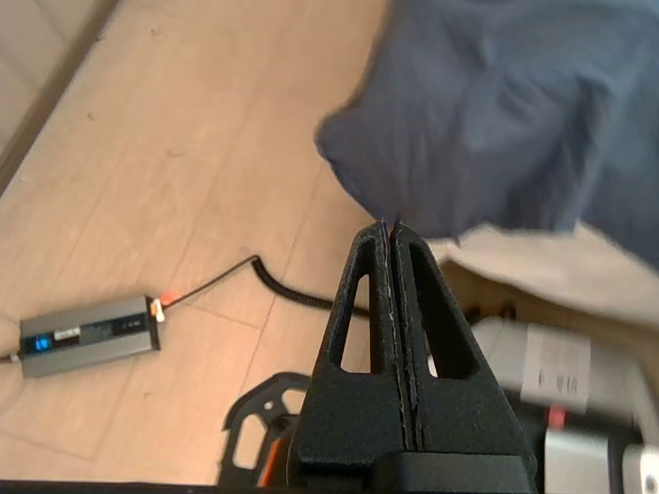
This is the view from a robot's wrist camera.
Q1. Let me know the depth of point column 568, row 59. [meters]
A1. 0.37m

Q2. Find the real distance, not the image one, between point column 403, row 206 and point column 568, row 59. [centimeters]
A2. 21cm

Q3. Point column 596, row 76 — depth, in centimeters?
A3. 37cm

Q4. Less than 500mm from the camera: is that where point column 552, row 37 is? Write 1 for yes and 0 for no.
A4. 1

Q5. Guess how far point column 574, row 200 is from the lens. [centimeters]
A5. 39cm

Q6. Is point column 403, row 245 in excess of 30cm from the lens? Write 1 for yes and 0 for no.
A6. 0

